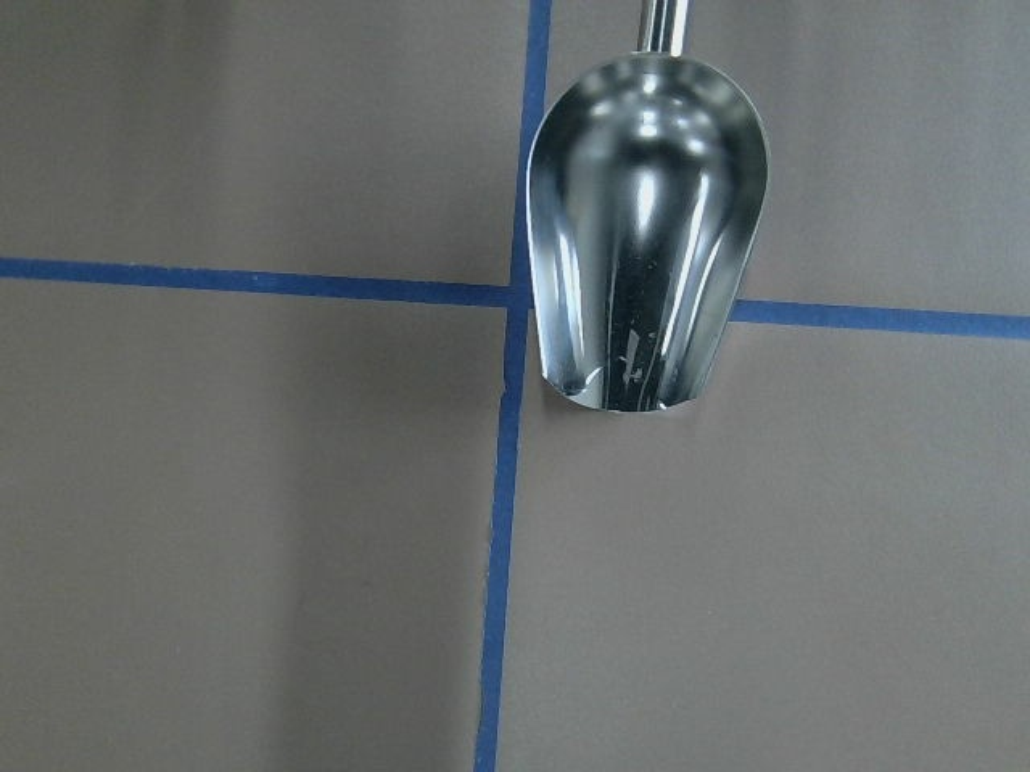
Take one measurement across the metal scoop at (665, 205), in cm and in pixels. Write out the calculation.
True size ≈ 9.6 cm
Edges: (527, 205), (762, 205)
Size in pixels = 762 - 527 = 235 px
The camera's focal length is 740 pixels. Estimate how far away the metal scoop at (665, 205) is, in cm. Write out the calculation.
Distance from the camera = focal length * true size / size in pixels = 740 * 9.6 / 235 = 30.2 cm
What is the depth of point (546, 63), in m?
0.348
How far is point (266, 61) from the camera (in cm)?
35.9
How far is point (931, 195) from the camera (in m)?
0.335
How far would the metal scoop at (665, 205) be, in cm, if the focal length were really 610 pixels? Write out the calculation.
Distance from the camera = focal length * true size / size in pixels = 610 * 9.6 / 235 = 24.9 cm
